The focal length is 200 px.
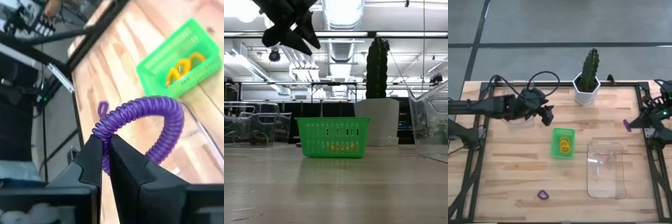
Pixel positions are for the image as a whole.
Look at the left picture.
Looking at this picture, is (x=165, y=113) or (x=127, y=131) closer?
(x=165, y=113)

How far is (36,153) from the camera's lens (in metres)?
2.979

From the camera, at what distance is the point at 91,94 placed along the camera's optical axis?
70.2 centimetres

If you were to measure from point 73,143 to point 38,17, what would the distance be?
4.469 feet

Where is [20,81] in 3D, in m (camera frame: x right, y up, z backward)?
(-1.481, 0.491, -3.138)

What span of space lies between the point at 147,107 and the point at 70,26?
2019 millimetres

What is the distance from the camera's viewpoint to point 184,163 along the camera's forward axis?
1.285 feet

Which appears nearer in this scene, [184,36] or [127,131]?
[184,36]

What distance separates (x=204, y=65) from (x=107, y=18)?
1.625 feet

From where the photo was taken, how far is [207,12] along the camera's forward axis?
0.460m

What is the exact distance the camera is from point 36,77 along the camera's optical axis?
132.99 inches

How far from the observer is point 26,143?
305.5 centimetres

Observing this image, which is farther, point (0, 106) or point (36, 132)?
point (36, 132)

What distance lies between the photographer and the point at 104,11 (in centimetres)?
77.9

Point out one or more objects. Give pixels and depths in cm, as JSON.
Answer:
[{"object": "coil", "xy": [104, 130], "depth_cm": 10.2}]

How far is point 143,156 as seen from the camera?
0.265 ft

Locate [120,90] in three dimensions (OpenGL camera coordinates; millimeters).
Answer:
(22, 62, -594)

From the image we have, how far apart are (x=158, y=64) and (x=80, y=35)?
40.6 centimetres
